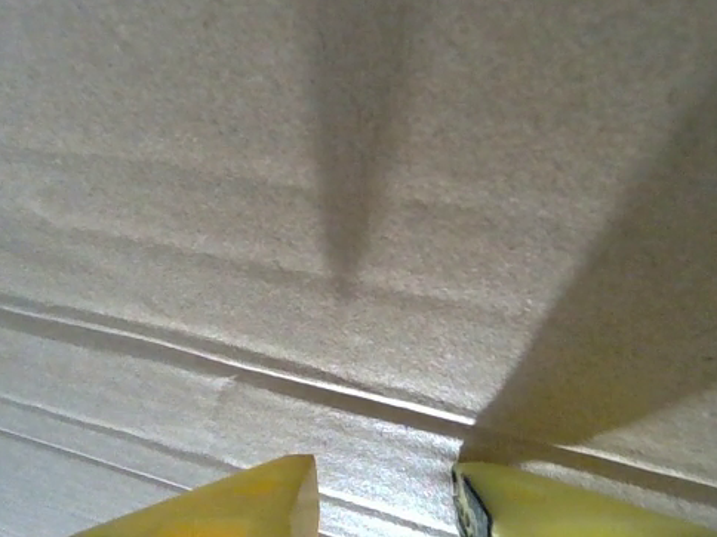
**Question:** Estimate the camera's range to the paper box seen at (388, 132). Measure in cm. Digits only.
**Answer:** 5.6

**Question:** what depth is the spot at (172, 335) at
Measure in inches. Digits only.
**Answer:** 3.8

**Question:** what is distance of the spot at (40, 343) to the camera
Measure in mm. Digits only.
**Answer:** 120

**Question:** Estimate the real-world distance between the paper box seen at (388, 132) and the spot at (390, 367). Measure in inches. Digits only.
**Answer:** 1.4

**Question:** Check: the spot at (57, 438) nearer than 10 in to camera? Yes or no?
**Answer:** yes

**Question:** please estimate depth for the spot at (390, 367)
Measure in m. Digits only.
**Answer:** 0.080

